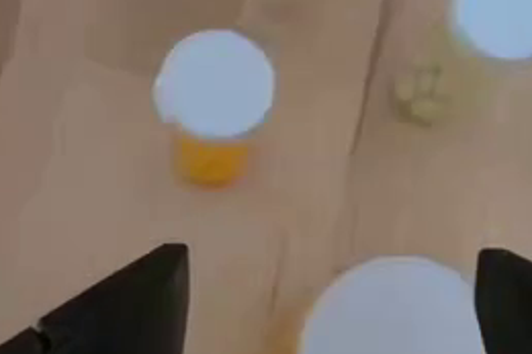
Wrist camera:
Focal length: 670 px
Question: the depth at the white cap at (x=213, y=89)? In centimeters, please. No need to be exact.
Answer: 16 cm

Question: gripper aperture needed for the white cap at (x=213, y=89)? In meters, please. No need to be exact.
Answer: 0.03 m

